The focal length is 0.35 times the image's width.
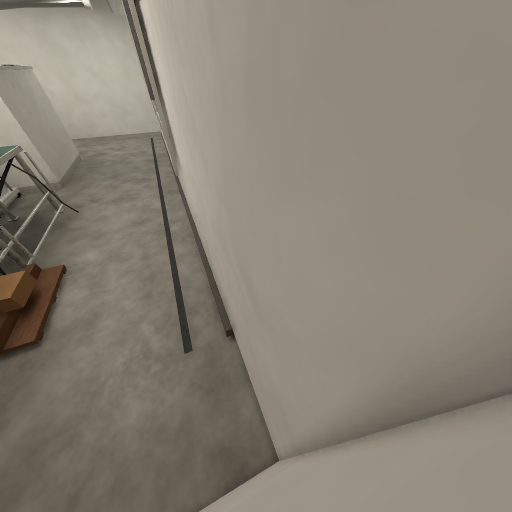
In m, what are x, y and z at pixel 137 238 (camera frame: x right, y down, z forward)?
(-1.446, -0.214, 2.437)

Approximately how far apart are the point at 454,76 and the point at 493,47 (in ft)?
0.038

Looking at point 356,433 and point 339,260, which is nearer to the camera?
point 339,260

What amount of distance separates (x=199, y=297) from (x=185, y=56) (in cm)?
160.0

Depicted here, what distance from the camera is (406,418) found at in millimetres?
160

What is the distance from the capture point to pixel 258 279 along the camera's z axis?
0.460 m

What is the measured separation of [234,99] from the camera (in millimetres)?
306

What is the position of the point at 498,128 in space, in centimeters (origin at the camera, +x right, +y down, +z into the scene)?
(9.4, -4.9, 7.7)

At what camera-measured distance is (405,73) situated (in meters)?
0.099

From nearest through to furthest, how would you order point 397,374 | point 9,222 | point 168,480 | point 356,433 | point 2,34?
point 397,374
point 356,433
point 168,480
point 9,222
point 2,34

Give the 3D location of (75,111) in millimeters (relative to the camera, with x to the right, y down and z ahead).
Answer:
(-4993, -3997, 5523)

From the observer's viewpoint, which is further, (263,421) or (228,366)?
(228,366)

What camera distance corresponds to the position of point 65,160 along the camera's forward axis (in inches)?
148.65

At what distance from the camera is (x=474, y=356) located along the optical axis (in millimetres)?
105

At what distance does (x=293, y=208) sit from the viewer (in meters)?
0.233

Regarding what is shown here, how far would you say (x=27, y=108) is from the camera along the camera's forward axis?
3.081 metres

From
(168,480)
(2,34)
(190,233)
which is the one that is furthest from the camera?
(2,34)

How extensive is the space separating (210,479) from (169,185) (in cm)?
370.4

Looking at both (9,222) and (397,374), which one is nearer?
(397,374)

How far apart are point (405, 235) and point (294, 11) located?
188 mm

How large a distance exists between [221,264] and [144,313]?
1.075 meters

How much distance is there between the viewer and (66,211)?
114.11 inches

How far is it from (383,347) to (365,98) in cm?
17.9
